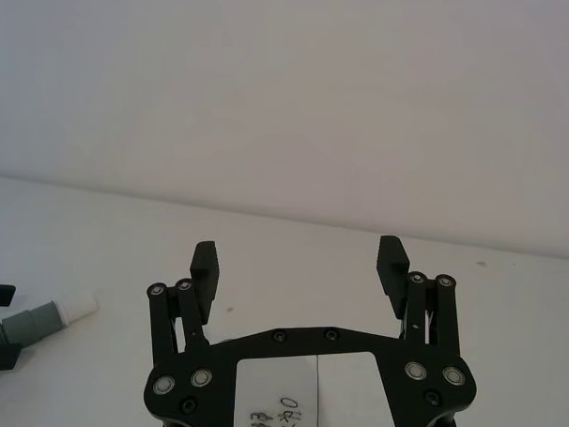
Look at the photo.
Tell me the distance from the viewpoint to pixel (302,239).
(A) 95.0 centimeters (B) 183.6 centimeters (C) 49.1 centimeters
(C)
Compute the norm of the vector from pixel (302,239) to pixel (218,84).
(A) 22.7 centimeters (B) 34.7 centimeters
(A)
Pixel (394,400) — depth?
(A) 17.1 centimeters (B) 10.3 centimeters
(B)
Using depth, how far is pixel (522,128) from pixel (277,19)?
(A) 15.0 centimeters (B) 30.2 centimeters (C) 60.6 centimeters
(B)
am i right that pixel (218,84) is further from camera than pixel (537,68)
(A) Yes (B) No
(A)
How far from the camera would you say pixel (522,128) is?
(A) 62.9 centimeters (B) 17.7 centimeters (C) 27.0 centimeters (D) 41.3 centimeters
(D)
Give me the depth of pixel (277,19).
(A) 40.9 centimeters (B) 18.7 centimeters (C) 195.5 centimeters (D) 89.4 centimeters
(A)
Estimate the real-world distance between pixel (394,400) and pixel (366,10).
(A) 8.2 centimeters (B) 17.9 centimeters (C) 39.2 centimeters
(C)
